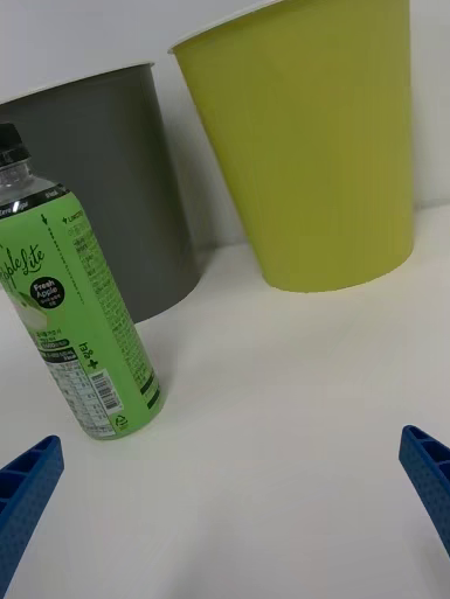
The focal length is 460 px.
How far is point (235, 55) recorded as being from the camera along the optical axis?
1.110 feet

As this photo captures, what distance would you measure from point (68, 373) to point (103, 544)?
10.3 cm

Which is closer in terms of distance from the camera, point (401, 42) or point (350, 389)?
point (350, 389)

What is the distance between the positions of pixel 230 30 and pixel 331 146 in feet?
0.366

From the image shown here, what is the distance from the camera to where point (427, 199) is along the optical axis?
1.755 ft

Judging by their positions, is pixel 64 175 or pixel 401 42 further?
pixel 64 175

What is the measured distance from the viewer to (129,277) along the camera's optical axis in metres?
0.460

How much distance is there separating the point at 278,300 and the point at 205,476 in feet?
0.689

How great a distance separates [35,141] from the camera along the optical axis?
38.5 centimetres

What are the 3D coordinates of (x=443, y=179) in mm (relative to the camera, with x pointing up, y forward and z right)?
(137, 519, 249)

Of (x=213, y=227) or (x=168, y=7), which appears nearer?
(x=168, y=7)

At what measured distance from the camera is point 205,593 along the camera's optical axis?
201mm

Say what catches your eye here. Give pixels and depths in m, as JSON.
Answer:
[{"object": "gray bin", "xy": [106, 195], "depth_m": 0.422}, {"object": "bright green plastic bottle", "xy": [64, 305], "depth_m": 0.269}, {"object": "light green bin", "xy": [317, 137], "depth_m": 0.358}]

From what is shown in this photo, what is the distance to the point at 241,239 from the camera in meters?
0.612

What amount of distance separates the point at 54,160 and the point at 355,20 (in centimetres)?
25.9

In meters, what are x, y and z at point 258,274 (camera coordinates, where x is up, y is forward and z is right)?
(0.027, 0.505, 0.037)

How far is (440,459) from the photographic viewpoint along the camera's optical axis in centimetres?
12.7

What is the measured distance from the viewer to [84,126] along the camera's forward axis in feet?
1.282
